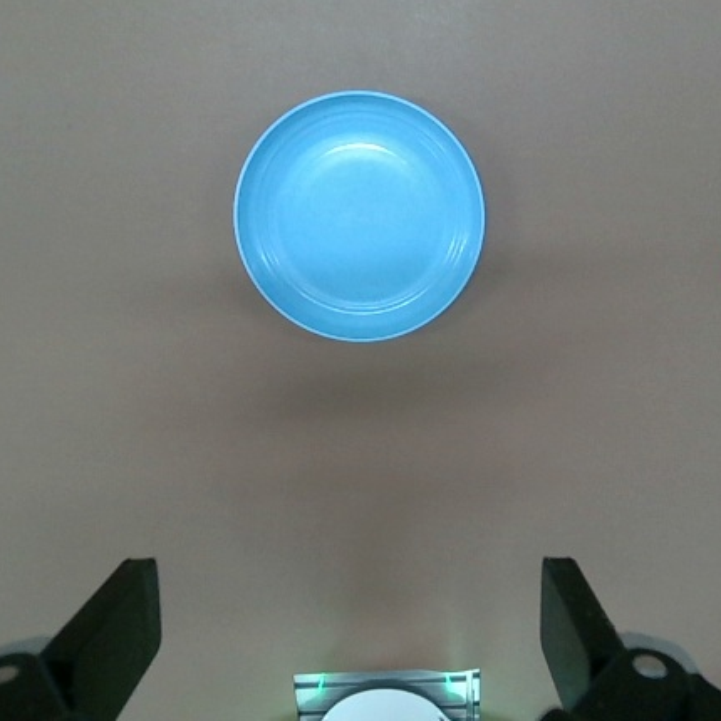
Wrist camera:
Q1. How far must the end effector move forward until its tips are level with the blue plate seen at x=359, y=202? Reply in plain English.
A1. Looking down the gripper's axis, the fingertips are behind the blue plate seen at x=359, y=202 by 373mm.

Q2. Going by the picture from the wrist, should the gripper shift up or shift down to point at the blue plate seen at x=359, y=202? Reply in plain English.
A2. Judging by the wrist camera, the tool tip reaches alignment with the blue plate seen at x=359, y=202 by moving up.

